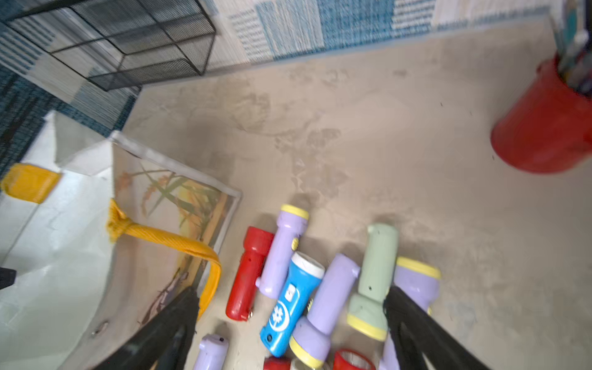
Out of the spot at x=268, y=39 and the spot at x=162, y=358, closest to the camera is the spot at x=162, y=358.
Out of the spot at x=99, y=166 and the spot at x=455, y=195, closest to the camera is the spot at x=99, y=166.
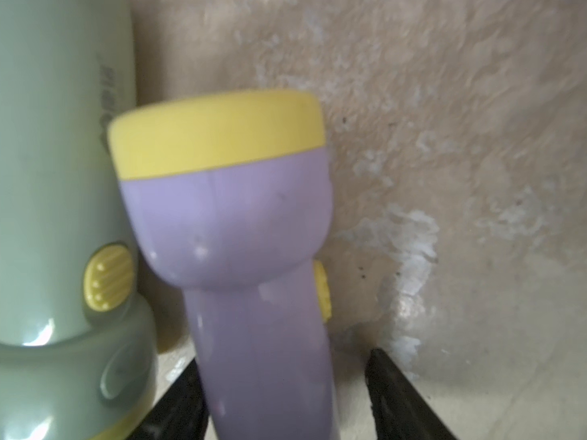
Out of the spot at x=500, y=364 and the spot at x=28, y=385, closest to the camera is the spot at x=28, y=385.
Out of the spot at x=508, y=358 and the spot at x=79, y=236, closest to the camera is the spot at x=79, y=236.
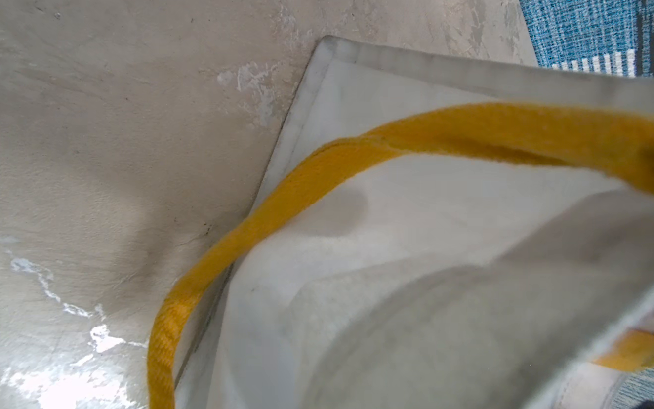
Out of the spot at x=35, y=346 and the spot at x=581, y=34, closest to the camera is the spot at x=35, y=346.
